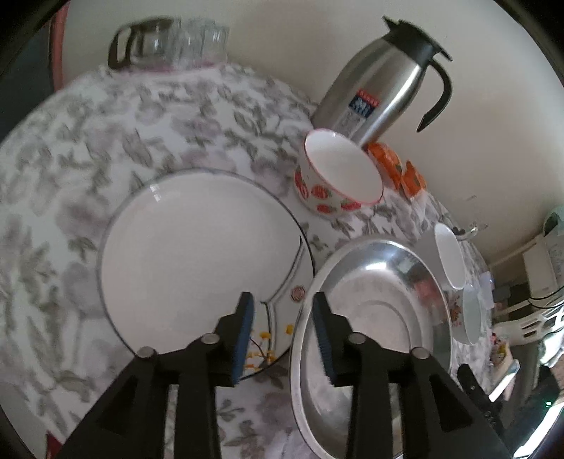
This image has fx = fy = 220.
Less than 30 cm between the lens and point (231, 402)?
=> yes
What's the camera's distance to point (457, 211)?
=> 48.7 cm
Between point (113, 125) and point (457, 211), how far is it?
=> 81.5 cm
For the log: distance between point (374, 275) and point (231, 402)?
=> 18.5 cm
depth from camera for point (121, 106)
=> 21.0 cm
